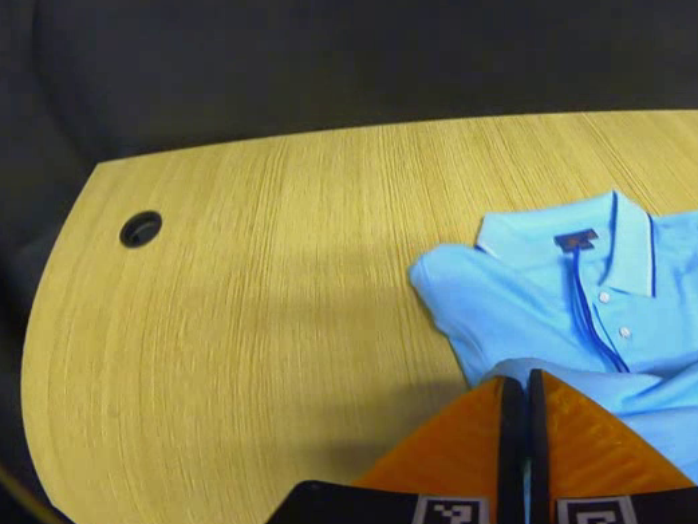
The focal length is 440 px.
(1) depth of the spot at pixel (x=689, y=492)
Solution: 0.05 meters, roughly.
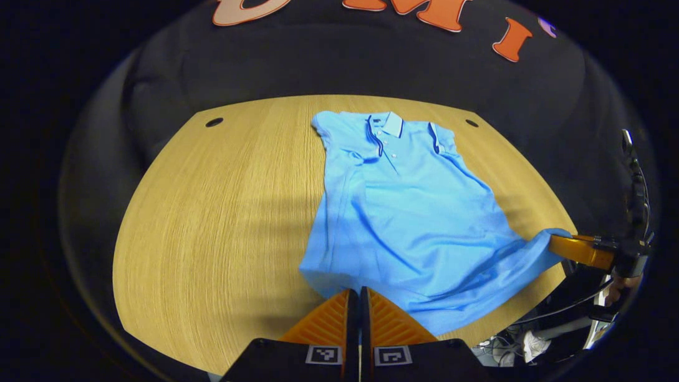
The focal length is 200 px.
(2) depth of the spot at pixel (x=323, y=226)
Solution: 0.26 meters, roughly.
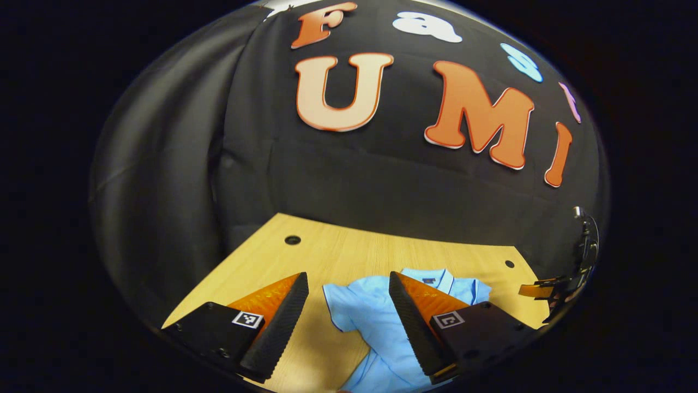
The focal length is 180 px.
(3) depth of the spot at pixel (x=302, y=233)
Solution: 0.59 meters, roughly.
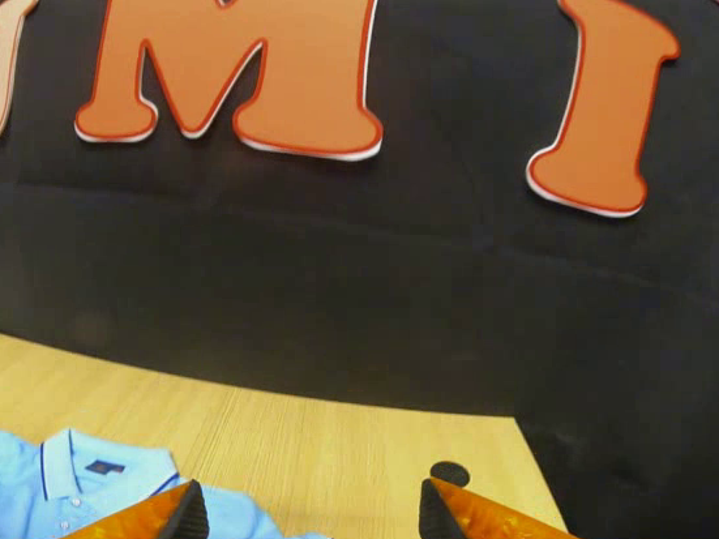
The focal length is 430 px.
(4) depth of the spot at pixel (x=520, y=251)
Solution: 0.42 meters, roughly.
